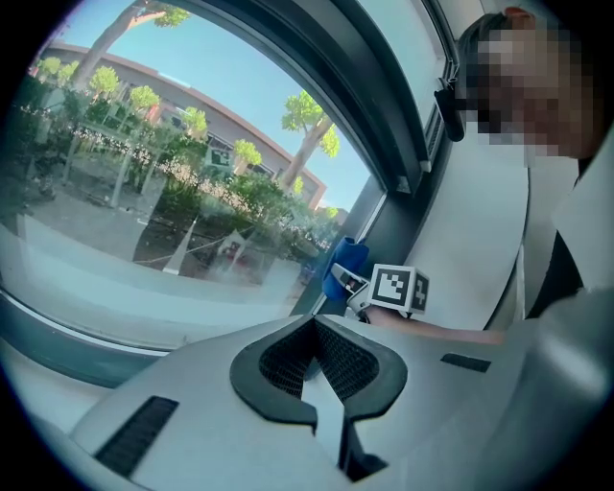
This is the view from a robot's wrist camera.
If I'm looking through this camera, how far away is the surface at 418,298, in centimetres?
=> 17.7 cm.
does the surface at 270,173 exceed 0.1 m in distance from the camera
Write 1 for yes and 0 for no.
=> 1
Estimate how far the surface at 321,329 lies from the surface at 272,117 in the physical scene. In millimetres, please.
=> 310 mm.
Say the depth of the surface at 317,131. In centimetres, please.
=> 25.2 cm.
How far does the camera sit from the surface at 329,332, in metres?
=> 0.084 m.
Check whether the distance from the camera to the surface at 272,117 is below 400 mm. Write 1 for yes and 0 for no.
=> 1
